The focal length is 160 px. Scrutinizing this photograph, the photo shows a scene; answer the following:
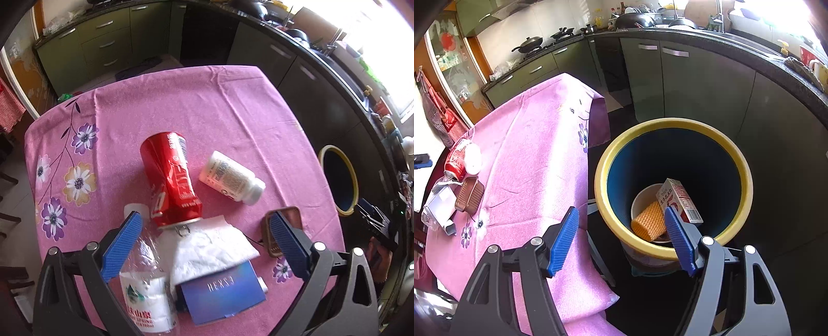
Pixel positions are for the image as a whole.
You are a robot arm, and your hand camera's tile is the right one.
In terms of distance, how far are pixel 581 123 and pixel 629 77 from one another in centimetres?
75.1

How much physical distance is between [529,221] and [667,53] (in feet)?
2.096

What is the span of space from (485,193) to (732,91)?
1.928ft

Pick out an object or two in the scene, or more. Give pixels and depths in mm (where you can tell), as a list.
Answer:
- yellow-rimmed bin [672,124]: 264 mm
- milk carton [680,200]: 267 mm
- orange mesh roll [648,221]

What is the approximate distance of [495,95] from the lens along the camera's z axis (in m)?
1.215

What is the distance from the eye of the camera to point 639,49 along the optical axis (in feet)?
1.967

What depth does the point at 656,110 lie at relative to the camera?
2.669ft

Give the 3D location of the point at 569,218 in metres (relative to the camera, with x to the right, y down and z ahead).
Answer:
(-0.034, 0.032, 0.101)

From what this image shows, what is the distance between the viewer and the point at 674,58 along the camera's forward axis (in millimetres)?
437

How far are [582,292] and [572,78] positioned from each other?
47.5 centimetres

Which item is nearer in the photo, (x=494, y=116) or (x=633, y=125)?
(x=494, y=116)

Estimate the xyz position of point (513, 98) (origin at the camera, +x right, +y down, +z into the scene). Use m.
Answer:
(-0.339, -0.230, 0.388)

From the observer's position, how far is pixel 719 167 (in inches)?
9.26

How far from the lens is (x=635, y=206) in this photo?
1.092 ft

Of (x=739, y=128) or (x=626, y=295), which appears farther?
(x=626, y=295)

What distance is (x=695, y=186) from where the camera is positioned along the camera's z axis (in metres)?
0.306

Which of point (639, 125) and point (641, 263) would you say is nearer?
point (639, 125)

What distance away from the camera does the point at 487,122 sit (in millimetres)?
387
